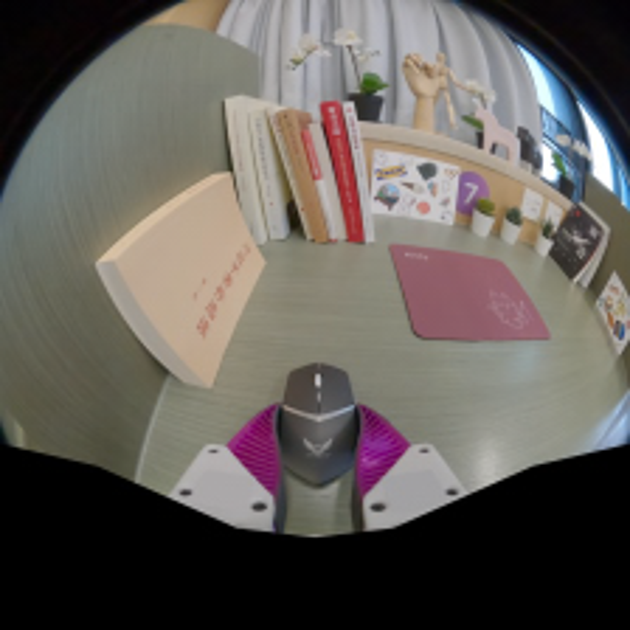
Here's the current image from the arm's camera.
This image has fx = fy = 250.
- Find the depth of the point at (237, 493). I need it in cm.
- ~6.6 centimetres
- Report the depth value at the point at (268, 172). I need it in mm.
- ~336 millimetres
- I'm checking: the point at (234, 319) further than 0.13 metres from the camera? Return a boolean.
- true
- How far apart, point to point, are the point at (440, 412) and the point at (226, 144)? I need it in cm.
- ~43.7 centimetres
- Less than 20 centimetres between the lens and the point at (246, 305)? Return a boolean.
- false
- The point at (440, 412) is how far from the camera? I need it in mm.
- ~195 millimetres
